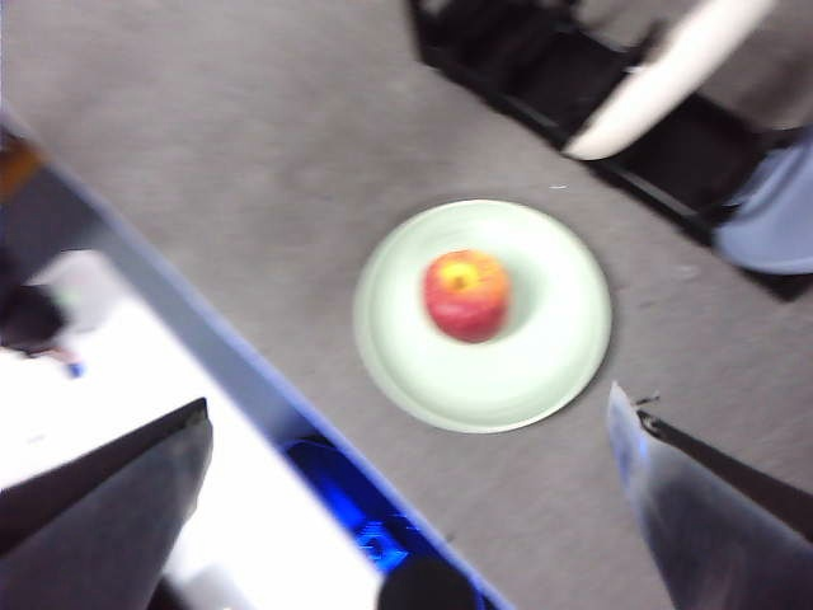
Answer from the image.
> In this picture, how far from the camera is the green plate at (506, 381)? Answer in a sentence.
The green plate at (506, 381) sits 46.3cm from the camera.
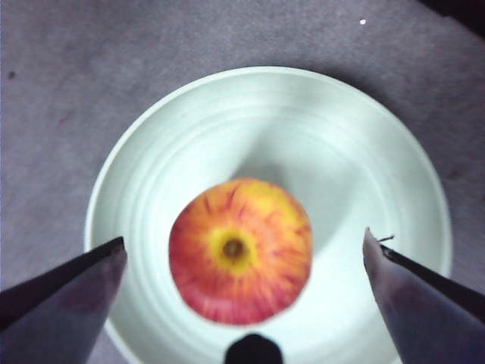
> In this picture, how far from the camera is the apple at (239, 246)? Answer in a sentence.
The apple at (239, 246) sits 14.9cm from the camera.
